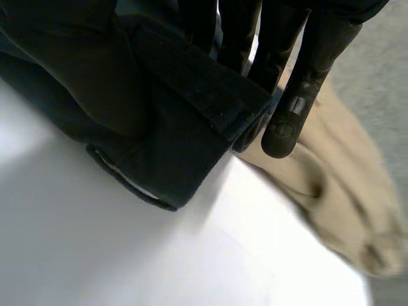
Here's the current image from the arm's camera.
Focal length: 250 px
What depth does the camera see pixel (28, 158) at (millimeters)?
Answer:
132 millimeters.
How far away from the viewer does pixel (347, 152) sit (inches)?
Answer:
9.9 inches.
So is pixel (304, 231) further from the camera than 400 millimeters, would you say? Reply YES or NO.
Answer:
NO.
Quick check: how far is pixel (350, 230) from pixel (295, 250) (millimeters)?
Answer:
63 millimeters.
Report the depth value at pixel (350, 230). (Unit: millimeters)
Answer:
241 millimeters.
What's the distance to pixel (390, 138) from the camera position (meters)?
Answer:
0.618 meters.
